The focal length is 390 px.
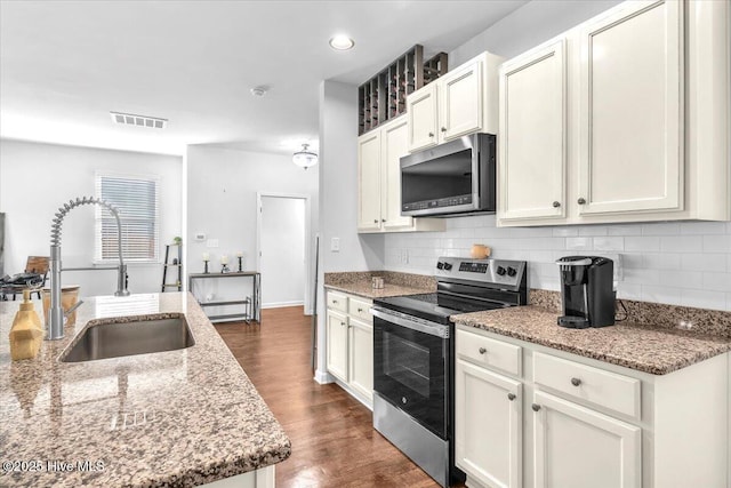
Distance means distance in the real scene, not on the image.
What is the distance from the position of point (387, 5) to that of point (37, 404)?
8.21 feet

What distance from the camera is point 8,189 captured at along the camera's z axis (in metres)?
5.45

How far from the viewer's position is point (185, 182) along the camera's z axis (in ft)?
19.4

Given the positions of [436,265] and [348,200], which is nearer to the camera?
[436,265]

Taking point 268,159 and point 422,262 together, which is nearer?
point 422,262

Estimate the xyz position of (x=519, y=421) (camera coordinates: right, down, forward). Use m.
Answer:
(0.64, 0.74, 1.65)

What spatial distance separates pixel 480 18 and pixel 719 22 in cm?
141

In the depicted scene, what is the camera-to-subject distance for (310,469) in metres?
2.16

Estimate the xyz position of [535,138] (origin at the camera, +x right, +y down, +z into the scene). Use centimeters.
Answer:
(83, -52, 193)

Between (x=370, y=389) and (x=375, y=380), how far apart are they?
22cm

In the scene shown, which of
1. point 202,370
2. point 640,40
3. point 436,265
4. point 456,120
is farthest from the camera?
point 436,265

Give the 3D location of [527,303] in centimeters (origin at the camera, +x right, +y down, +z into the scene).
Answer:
(94, 34, 228)

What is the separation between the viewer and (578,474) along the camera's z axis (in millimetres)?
1430

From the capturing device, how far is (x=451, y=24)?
2.59m

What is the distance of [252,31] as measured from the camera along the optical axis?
2.68 m

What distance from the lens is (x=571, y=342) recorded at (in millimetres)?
1469

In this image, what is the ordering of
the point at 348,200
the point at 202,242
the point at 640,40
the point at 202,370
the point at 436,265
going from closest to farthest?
the point at 202,370, the point at 640,40, the point at 436,265, the point at 348,200, the point at 202,242

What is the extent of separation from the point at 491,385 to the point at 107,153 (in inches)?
257

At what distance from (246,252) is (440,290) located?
4245mm

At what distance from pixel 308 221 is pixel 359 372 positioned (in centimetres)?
427

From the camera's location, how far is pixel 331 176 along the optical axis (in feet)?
11.5

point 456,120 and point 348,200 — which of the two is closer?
point 456,120

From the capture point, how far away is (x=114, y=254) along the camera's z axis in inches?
241
